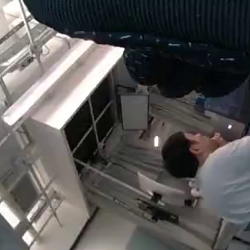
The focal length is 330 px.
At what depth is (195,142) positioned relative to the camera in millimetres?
1499

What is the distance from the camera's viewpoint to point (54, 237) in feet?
14.834

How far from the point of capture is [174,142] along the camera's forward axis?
4.959 ft

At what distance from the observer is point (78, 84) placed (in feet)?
11.793

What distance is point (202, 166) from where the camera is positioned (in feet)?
4.773

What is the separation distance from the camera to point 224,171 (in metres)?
1.278

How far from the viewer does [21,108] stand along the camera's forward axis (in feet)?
9.824
